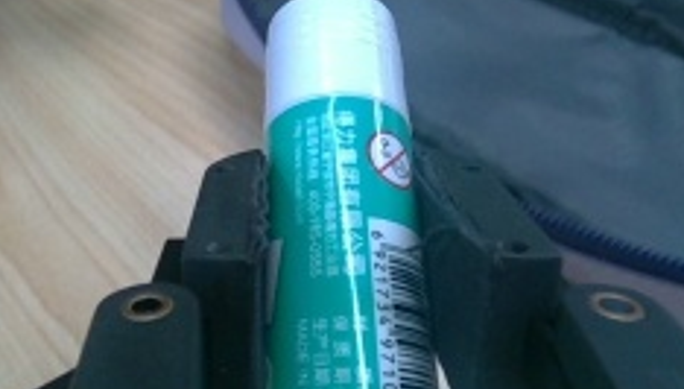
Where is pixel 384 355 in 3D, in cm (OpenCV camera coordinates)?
(0.5, 2.0, 8.2)

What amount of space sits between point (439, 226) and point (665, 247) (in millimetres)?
106

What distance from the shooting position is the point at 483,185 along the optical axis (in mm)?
92

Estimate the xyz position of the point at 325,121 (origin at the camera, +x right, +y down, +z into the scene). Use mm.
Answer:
(-3, -12, 102)

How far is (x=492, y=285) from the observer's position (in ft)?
0.246

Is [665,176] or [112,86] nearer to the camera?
[665,176]

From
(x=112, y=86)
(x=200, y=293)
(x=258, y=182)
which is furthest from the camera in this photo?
(x=112, y=86)

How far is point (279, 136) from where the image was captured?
10.9 centimetres

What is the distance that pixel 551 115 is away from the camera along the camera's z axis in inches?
7.94

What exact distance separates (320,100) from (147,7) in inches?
7.31

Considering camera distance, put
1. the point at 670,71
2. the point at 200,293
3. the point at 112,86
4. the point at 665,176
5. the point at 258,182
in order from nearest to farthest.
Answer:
the point at 200,293 < the point at 258,182 < the point at 665,176 < the point at 670,71 < the point at 112,86

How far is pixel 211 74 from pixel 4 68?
87 millimetres

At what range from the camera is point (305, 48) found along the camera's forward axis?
121 mm

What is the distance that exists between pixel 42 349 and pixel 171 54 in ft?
0.403

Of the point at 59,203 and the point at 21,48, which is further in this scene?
the point at 21,48

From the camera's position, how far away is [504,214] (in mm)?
83

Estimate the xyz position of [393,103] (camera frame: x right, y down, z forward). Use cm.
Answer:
(0.9, -1.6, 11.2)

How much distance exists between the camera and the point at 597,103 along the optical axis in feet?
0.671

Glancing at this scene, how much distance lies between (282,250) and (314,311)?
1.1 centimetres

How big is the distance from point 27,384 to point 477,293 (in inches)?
5.34

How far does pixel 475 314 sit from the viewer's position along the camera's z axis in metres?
0.078

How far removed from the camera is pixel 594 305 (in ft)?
0.238

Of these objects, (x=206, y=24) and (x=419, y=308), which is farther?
(x=206, y=24)
